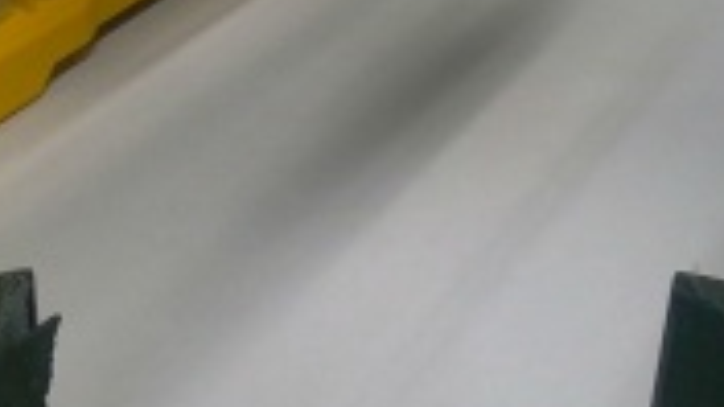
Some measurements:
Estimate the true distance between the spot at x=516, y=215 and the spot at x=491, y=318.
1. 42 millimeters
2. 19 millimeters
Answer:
1. 42 millimeters
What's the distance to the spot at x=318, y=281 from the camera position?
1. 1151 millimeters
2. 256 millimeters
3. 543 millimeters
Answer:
2. 256 millimeters
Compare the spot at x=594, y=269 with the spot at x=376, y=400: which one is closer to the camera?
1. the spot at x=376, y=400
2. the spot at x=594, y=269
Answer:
1. the spot at x=376, y=400
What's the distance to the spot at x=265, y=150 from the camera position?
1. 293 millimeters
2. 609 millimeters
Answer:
1. 293 millimeters
